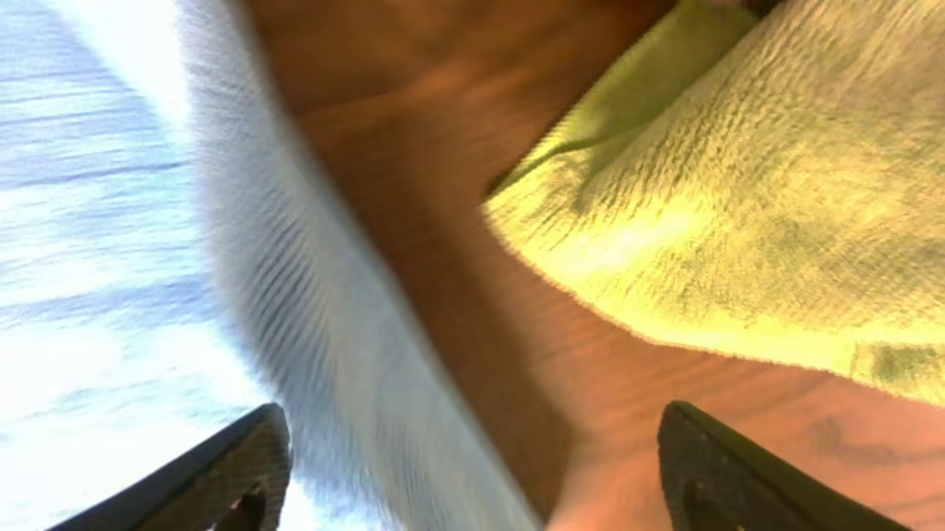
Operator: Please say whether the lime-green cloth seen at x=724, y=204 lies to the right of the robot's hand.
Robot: yes
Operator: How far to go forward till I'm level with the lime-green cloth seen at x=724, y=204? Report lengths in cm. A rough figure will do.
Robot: about 8 cm
